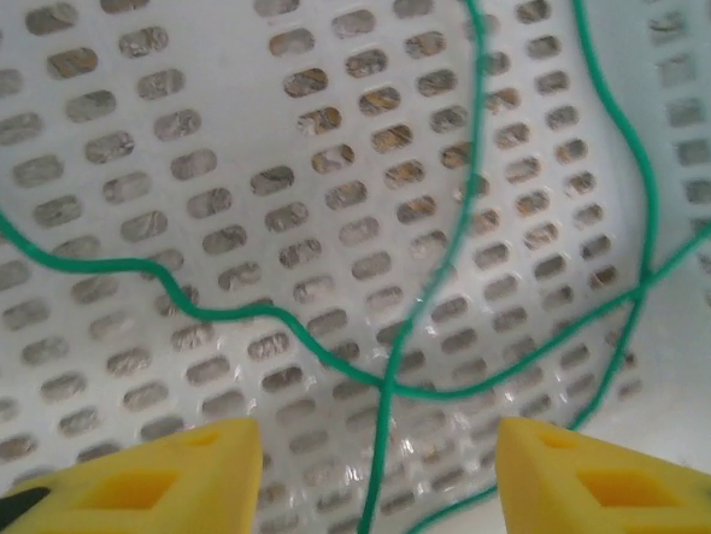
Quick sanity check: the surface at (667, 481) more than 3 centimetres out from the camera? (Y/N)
Y
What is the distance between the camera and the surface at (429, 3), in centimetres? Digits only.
11.4
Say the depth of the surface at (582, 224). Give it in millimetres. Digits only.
130
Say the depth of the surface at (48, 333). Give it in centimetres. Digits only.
11.0
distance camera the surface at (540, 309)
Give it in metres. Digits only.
0.131
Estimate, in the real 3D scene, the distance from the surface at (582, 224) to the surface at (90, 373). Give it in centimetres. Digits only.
13.3
